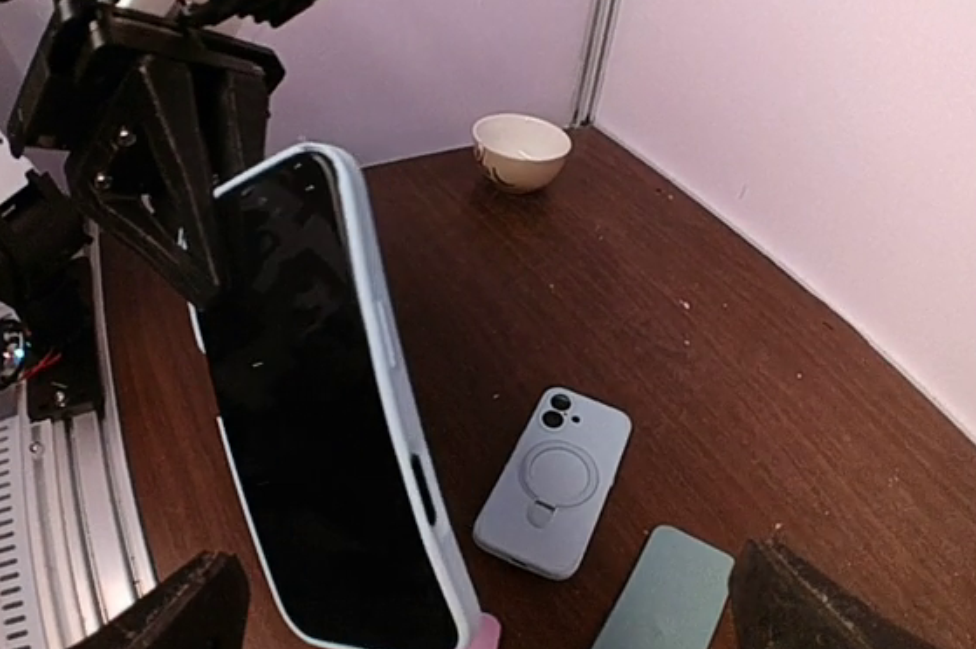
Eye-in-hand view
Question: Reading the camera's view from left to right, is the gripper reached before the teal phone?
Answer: yes

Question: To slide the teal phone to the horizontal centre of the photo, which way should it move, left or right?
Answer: left

